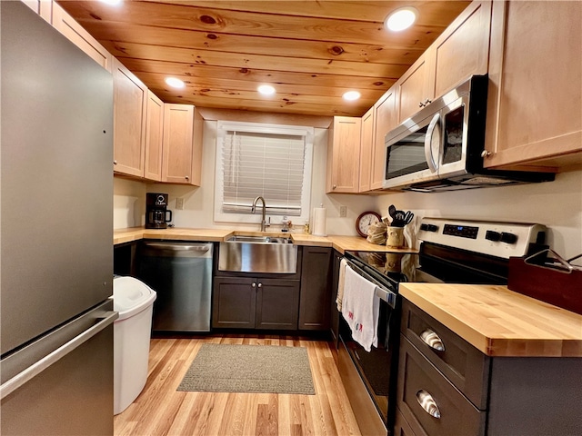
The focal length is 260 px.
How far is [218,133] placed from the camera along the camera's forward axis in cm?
287

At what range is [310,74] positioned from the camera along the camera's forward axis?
6.45 feet

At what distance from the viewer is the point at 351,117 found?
104 inches

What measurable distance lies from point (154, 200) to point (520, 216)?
2.73 metres

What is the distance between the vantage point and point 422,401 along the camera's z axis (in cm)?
84

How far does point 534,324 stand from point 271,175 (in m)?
2.52

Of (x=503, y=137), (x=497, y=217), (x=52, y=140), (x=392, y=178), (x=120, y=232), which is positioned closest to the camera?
(x=52, y=140)

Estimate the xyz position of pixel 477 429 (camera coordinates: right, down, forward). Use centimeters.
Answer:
(43, 49, 61)

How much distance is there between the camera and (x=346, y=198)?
296cm

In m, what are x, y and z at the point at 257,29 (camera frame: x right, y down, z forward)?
(-0.19, -1.08, 1.50)

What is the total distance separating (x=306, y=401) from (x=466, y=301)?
4.16 ft

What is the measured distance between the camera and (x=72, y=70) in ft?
2.69

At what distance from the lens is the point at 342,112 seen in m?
2.73

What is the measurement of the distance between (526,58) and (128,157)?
88.5 inches

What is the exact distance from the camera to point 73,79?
0.82m

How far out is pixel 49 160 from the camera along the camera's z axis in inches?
29.5

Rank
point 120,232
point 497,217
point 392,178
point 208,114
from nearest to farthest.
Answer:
point 497,217
point 392,178
point 120,232
point 208,114

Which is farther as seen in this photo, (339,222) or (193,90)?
(339,222)

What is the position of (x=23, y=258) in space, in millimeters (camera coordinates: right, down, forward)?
(-697, 105, 684)

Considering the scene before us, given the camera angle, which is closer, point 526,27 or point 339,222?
point 526,27

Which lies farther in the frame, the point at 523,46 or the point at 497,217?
the point at 497,217

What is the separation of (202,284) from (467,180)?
2.07 metres

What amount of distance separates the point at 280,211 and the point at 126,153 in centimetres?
154
